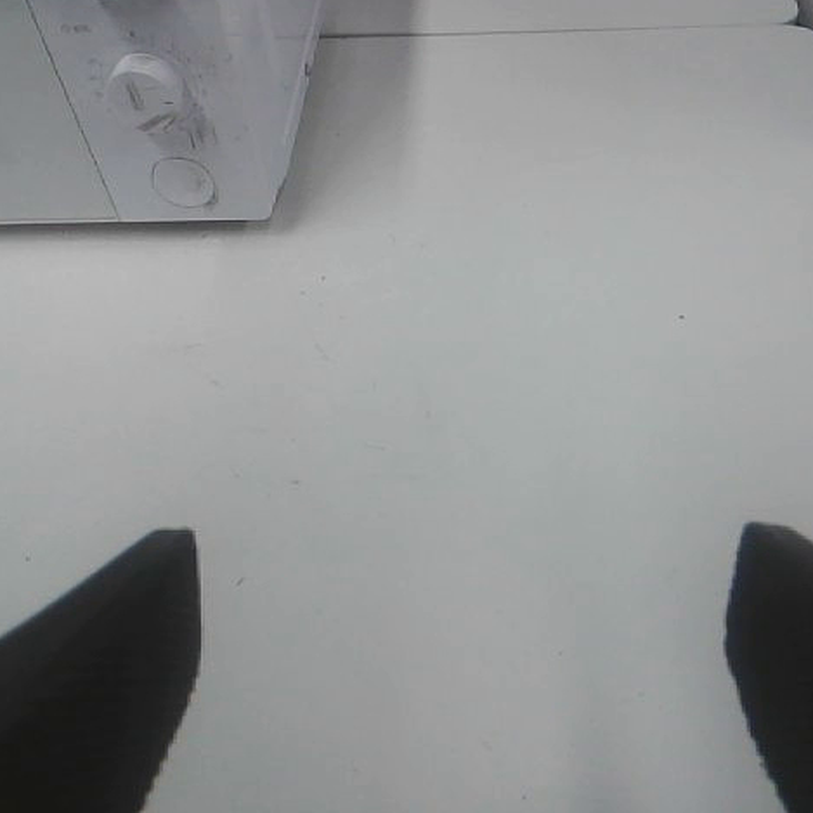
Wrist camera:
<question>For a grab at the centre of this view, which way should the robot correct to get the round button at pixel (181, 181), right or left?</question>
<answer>left</answer>
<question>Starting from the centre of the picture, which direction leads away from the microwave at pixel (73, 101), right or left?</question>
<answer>right</answer>
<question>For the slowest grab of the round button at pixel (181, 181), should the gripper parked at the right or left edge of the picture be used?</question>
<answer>right</answer>
